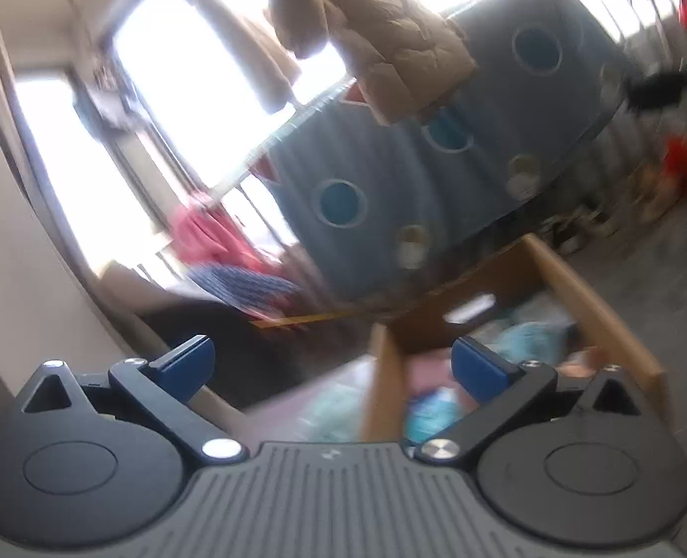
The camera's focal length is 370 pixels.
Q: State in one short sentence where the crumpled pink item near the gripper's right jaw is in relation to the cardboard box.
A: The crumpled pink item is inside the open cardboard box.
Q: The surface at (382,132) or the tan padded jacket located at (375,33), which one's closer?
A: the tan padded jacket located at (375,33)
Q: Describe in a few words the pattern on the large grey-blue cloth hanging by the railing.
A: Pale-rimmed blue circles and other shapes
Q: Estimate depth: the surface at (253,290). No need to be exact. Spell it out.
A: one thousand two hundred millimetres
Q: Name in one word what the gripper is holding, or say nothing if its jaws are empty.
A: Nothing
